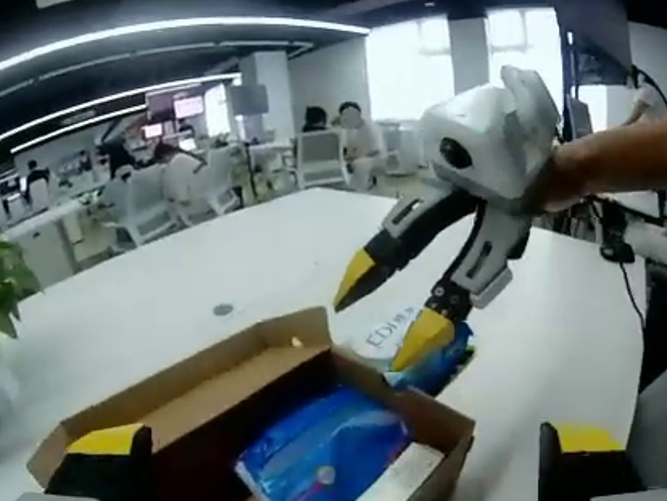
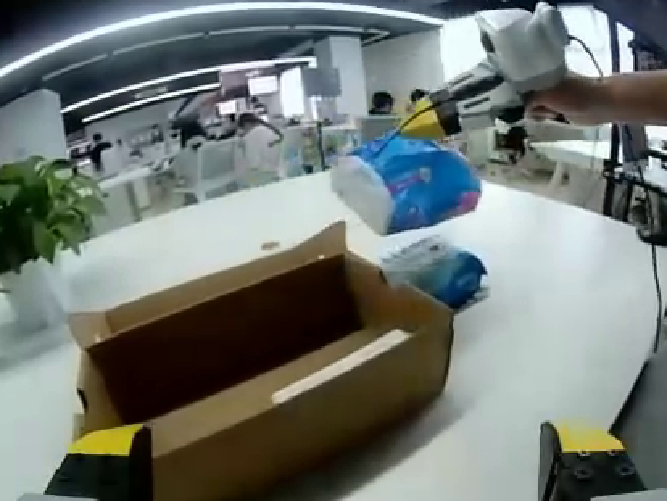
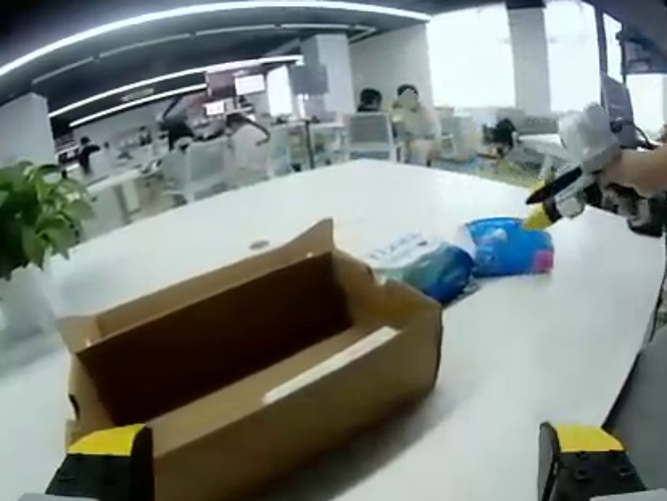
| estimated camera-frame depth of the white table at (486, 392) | 0.27 m |
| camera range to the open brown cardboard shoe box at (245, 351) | 0.33 m |
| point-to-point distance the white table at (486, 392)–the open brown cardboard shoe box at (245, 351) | 0.24 m |
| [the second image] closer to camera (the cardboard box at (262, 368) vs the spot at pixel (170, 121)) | The cardboard box at (262, 368) |
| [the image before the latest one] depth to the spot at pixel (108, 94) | 4.87 m |
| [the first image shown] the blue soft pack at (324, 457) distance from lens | 0.22 m |
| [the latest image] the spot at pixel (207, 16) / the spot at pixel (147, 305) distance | 5.32 m |
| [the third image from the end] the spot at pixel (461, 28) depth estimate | 4.29 m |
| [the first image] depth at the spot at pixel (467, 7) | 3.92 m |
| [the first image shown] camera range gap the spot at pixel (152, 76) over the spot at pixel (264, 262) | 4.53 m |
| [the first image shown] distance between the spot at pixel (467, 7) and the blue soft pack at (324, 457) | 5.73 m |
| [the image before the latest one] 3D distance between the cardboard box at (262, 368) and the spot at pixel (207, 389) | 0.06 m |
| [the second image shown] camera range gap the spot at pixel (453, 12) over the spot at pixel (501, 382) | 4.37 m |
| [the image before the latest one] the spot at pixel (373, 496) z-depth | 0.19 m |
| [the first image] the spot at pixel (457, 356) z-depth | 0.37 m |
